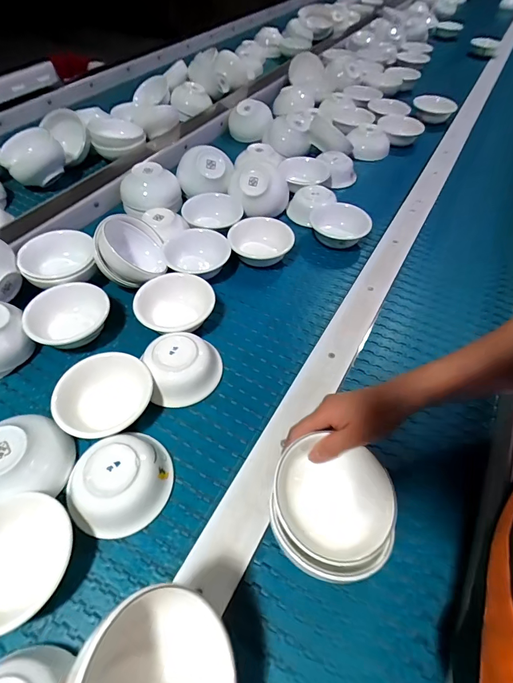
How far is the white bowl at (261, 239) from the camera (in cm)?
64.8
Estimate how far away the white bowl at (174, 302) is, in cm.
55.0
